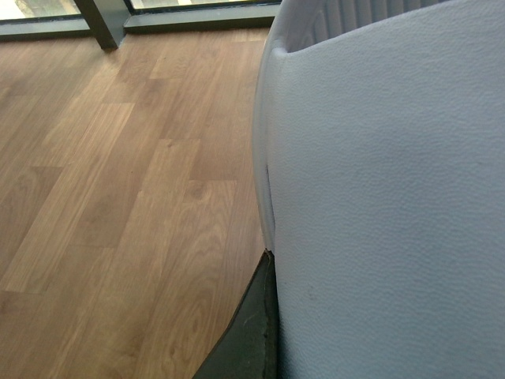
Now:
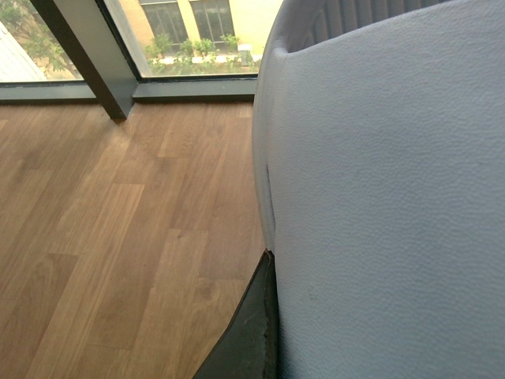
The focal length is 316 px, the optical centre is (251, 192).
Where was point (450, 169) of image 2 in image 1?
moved
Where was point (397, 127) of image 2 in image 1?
moved
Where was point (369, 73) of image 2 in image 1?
moved
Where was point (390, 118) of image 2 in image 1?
moved
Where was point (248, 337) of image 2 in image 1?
on the gripper
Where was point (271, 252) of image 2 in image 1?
on the gripper
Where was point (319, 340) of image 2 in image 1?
on the gripper
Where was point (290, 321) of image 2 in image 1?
on the gripper
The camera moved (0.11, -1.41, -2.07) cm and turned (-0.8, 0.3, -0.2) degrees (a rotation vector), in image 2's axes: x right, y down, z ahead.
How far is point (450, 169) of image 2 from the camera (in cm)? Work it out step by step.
Same point in image 1: it moved, so can't triangulate
Estimated depth ~ 5.8 cm
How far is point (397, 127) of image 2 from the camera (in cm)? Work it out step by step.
Same point in image 1: it moved, so can't triangulate
Estimated depth ~ 6.0 cm
